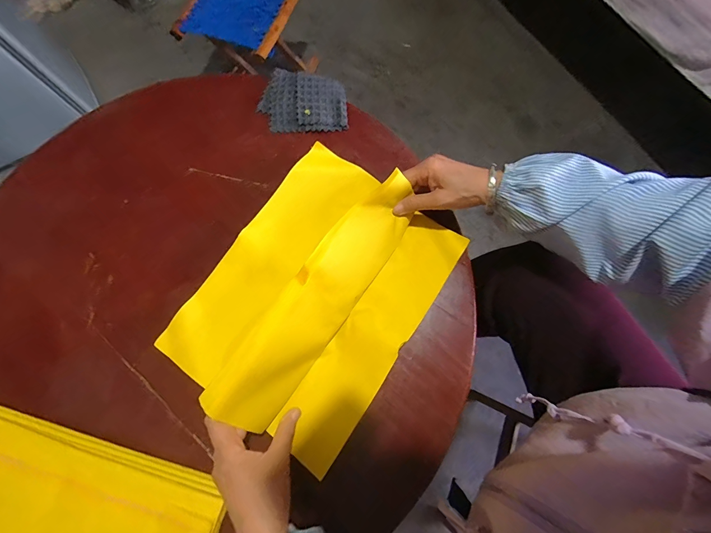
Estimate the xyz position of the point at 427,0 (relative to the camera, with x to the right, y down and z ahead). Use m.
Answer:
(0.304, -1.129, 1.369)

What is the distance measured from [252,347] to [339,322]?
0.104 metres

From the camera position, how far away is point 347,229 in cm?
41.0

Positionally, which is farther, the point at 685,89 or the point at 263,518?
the point at 685,89

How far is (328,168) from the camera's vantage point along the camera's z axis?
18.18 inches

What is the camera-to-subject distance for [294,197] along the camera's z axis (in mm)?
445

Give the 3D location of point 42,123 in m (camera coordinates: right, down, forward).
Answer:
(-0.976, -0.447, 1.004)

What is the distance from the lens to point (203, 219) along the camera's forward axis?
0.481 meters

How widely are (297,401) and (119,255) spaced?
32.9 centimetres

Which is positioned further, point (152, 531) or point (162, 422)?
point (162, 422)

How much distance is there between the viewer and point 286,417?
36.7 centimetres

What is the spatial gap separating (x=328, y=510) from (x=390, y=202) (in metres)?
0.382

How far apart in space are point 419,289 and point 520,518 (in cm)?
24.4

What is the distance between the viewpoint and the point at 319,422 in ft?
1.245

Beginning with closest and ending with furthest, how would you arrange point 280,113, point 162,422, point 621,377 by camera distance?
point 621,377, point 162,422, point 280,113

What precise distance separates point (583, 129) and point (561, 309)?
109.7 centimetres

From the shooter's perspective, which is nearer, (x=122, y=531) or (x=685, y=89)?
(x=122, y=531)

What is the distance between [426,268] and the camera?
1.416ft

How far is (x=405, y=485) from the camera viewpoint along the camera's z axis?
1.294ft

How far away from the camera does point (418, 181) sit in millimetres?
419

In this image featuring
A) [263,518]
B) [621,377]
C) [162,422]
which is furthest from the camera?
[162,422]

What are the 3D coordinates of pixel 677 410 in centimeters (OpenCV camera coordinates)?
(22.0, 9.8, 22.1)

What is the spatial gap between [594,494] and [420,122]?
45.24 inches
